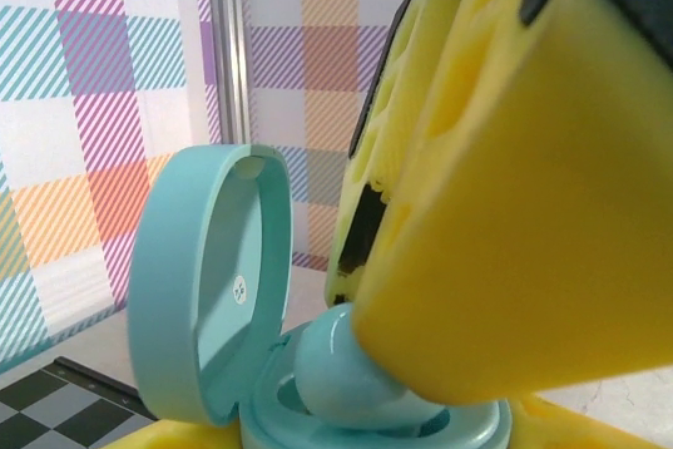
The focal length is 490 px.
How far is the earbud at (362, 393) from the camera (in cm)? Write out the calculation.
Real size ≈ 1.7 cm
Opposite edges: (305, 330), (394, 429)
Size in the image = √((394 − 305)² + (429 − 330)²) = 133 px
Distance = focal length × real size ÷ size in the image = 490 × 1.7 ÷ 133 = 6.3 cm
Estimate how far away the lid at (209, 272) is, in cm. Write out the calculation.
Real size ≈ 4.0 cm
Opposite edges: (196, 421), (221, 145)
Size in the image = √((221 − 196)² + (421 − 145)²) = 277 px
Distance = focal length × real size ÷ size in the image = 490 × 4.0 ÷ 277 = 7.1 cm
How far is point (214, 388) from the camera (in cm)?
7.8
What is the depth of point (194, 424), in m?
0.074
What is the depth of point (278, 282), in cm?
11.5
